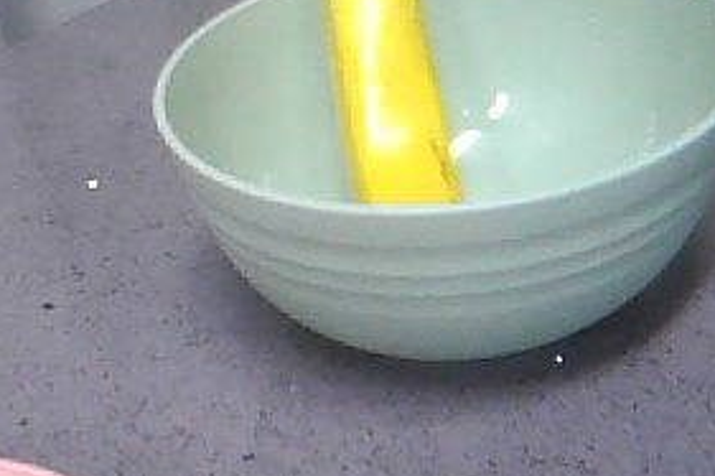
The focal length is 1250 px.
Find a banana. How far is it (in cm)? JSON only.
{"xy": [395, 123], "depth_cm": 45.7}
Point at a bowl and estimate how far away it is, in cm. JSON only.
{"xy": [594, 67], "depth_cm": 48.2}
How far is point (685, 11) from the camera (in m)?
0.434
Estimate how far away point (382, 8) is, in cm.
46.7
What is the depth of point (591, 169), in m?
0.484
